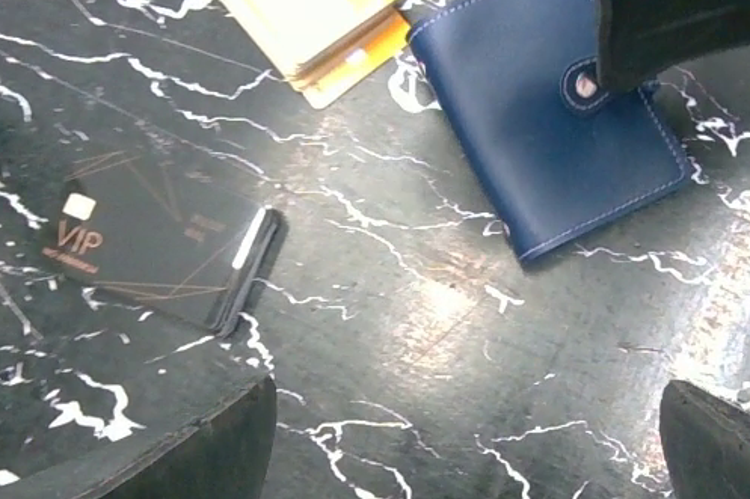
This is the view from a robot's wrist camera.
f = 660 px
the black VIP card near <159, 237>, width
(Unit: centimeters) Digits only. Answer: 5.5
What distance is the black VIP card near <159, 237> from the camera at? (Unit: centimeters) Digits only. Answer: 26.1
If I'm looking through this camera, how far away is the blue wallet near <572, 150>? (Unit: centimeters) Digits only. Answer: 25.2
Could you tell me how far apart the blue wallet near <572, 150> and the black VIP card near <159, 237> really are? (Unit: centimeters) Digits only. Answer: 16.8
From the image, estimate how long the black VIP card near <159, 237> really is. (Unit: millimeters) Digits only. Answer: 86
